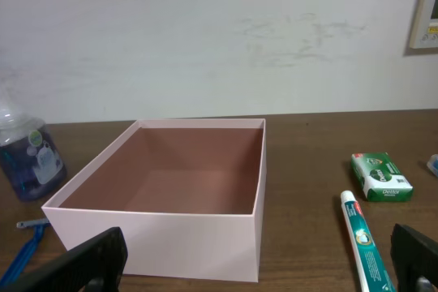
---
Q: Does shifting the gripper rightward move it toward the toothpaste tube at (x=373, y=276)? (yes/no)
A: Yes
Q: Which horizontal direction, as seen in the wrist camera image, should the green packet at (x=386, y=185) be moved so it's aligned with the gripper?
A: Left
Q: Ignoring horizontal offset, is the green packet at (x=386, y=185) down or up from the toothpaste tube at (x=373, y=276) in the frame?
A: Up
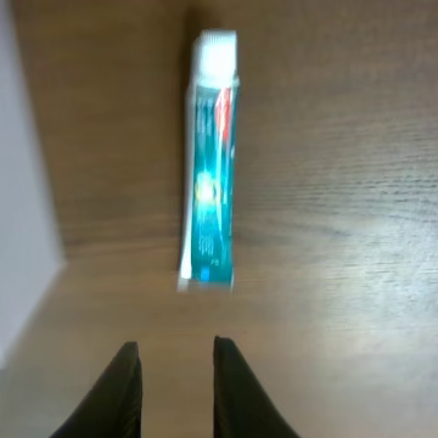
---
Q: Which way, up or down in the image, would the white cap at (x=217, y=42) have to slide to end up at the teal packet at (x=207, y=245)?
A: Down
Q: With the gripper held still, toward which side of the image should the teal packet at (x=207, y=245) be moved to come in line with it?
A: Left
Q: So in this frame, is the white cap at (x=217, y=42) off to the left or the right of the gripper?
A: Right
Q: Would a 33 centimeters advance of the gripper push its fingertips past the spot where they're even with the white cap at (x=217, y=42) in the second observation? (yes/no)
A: Yes
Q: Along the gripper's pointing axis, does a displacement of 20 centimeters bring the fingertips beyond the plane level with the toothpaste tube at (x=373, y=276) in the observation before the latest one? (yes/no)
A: Yes
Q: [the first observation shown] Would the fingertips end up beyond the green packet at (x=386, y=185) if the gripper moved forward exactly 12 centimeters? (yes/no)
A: No
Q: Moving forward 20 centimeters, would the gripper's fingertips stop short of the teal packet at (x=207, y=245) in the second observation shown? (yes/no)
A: No
